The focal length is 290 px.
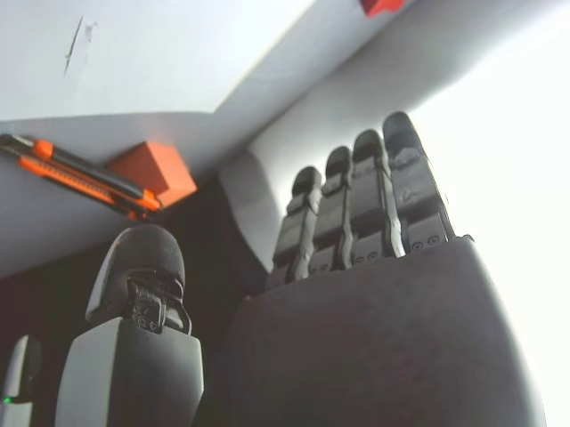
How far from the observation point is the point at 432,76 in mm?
349

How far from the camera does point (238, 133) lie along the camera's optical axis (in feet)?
1.426

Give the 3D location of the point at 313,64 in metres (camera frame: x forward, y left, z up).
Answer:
(0.345, -0.011, 0.192)

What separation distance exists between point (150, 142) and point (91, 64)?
15.0cm

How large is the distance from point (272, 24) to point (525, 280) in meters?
0.446

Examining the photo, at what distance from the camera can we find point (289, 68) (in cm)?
32.1

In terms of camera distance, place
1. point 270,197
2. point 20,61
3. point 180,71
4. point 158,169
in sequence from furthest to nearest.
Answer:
point 270,197
point 158,169
point 180,71
point 20,61

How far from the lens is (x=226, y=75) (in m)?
0.266

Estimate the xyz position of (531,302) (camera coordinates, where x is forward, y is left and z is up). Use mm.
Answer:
(415, -324, -107)

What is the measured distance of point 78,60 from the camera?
0.168m

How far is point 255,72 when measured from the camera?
0.291 m

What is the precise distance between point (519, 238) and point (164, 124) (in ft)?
1.502

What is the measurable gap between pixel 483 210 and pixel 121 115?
1.423ft

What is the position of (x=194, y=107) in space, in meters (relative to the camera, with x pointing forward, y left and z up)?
(0.292, 0.110, 0.120)

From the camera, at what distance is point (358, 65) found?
0.382 meters

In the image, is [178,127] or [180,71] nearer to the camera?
[180,71]

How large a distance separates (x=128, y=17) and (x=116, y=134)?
0.458 feet

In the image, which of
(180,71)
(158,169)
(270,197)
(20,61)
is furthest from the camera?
(270,197)

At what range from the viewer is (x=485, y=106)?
34.7 centimetres

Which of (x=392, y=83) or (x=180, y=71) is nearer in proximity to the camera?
(x=180, y=71)

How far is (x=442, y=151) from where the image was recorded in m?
0.394

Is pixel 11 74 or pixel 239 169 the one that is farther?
pixel 239 169

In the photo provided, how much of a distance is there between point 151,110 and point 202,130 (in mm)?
101
